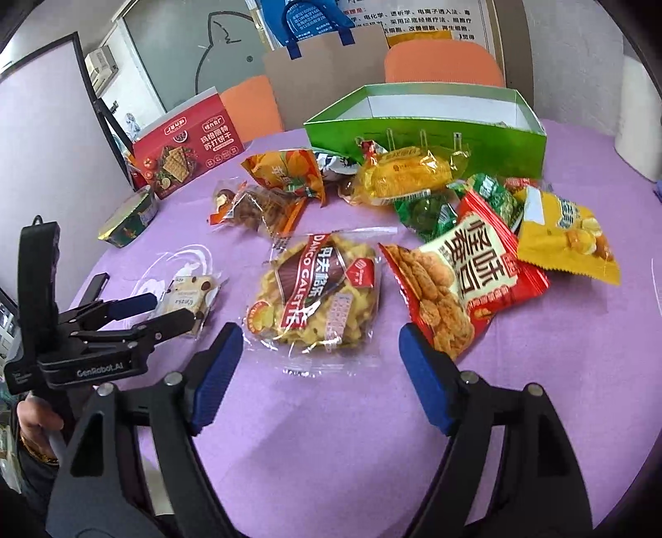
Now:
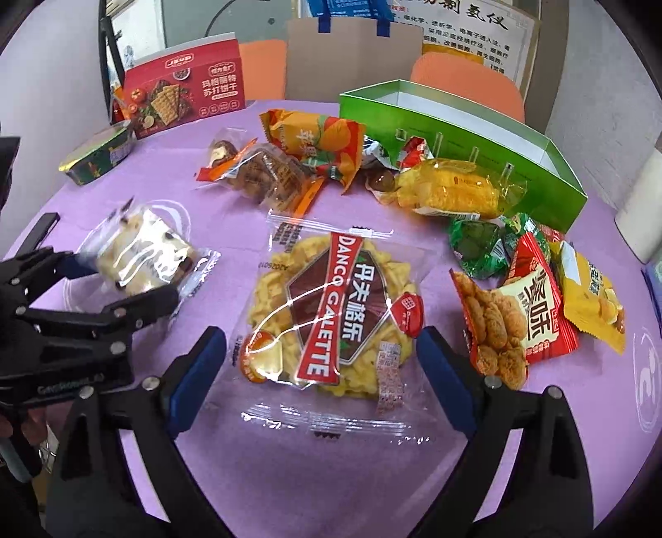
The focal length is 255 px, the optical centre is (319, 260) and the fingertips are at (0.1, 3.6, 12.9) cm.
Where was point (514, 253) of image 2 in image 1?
[456, 214]
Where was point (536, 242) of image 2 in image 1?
[488, 197]
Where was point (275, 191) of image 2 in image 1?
[263, 219]
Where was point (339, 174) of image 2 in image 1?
[313, 191]
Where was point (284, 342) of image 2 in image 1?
[275, 309]
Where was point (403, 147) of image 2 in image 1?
[363, 152]
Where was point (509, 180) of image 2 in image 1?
[461, 147]
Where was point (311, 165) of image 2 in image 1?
[291, 190]
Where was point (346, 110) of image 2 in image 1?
[314, 135]
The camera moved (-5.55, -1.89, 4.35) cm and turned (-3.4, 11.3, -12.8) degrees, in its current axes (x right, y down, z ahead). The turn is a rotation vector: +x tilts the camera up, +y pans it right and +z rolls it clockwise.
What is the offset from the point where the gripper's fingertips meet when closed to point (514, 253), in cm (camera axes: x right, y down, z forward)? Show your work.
In image 1: (456, 214)
Lens distortion: too large to triangulate
Estimated depth ≈ 13.0 cm
Right of the camera ≈ 12.6 cm
Down from the camera ≈ -0.4 cm
Offset = (right, down, depth) - fingertips = (12.6, -0.4, 13.0) - (0.1, 3.6, 12.9) = (12.5, -4.0, 0.1) cm
Between the fingers? no
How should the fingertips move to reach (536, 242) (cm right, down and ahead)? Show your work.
In image 1: (488, 197)
Lens distortion: too large to triangulate
Estimated depth ≈ 12.3 cm
Right of the camera ≈ 14.4 cm
Down from the camera ≈ -1.2 cm
Offset = (right, down, depth) - fingertips = (14.4, -1.2, 12.3) - (0.1, 3.6, 12.9) = (14.3, -4.8, -0.6) cm
Between the fingers? no
